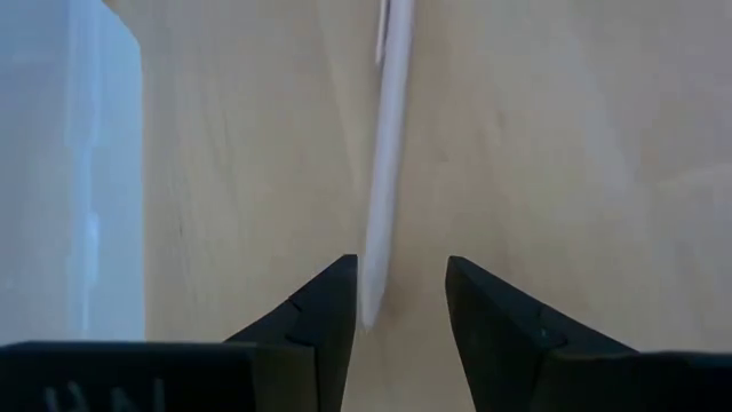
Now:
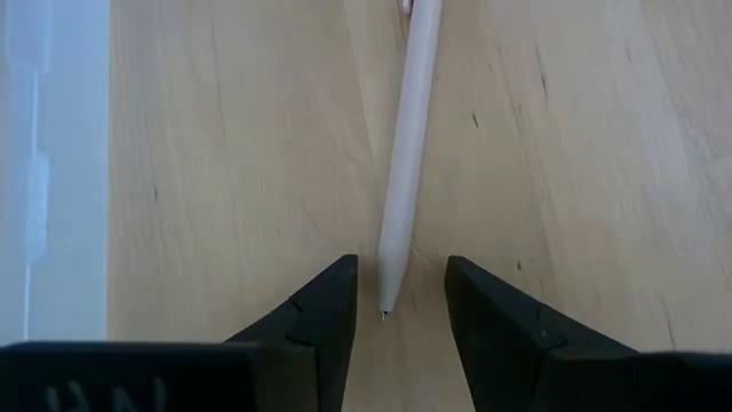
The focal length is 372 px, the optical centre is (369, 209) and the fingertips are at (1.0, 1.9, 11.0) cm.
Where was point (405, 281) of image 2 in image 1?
[386, 296]
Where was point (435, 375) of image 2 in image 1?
[424, 380]
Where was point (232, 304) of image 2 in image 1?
[243, 318]
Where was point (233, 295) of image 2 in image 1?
[244, 311]
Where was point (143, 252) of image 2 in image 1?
[171, 278]
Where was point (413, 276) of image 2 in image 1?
[392, 291]
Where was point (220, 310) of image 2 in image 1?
[233, 323]
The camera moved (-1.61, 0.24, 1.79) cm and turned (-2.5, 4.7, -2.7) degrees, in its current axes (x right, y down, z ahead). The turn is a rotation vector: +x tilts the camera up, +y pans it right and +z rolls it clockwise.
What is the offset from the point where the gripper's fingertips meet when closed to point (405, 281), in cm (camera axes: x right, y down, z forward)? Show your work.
Same point in image 1: (386, 296)
Lens distortion: small
With the camera's turn undone = (386, 296) rotated by (2.5, -4.7, 2.7) degrees = (352, 279)
Shift in x = 352 − 405 = -53 px
Pixels from centre = 352 − 369 = -17 px
Depth = (focal length × move right − pixels from centre × move ahead) ÷ shift = (372 × (-1.61) − (-17) × 1.79) ÷ (-53) = (-598.92 − (-30.43)) ÷ (-53) = -568.49 ÷ (-53) = 10.7 cm
Right of the camera = (x − centre x) × depth ÷ focal length = (405 − 369) × 10.7 ÷ 372 = 1.0 cm
Down from the camera = (y − centre y) × depth ÷ focal length = (281 − 209) × 10.7 ÷ 372 = 2.1 cm
From the fingertips = (right, down, depth) − fingertips = (1.0, 2.1, 10.7) − (1.0, 1.9, 11.0) = (0.0, 0.2, -0.3) cm
If I closed now, would that point be between the fingertips? yes
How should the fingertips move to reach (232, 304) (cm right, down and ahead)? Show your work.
Same point in image 1: (243, 318)
Lens distortion: small
With the camera's turn undone = (243, 318) rotated by (2.5, -4.7, 2.7) degrees = (205, 297)
Shift in x = 205 − 232 = -27 px
Pixels from centre = 205 − 369 = -164 px
Depth = (focal length × move right − pixels from centre × move ahead) ÷ shift = (372 × (-1.61) − (-164) × 1.79) ÷ (-27) = (-598.92 − (-293.56)) ÷ (-27) = -305.36 ÷ (-27) = 11.3 cm
Right of the camera = (x − centre x) × depth ÷ focal length = (232 − 369) × 11.3 ÷ 372 = -4.2 cm
Down from the camera = (y − centre y) × depth ÷ focal length = (304 − 209) × 11.3 ÷ 372 = 2.9 cm
From the fingertips = (right, down, depth) − fingertips = (-4.2, 2.9, 11.3) − (1.0, 1.9, 11.0) = (-5.2, 1.0, 0.3) cm
If I closed now, would that point be between the fingertips? no
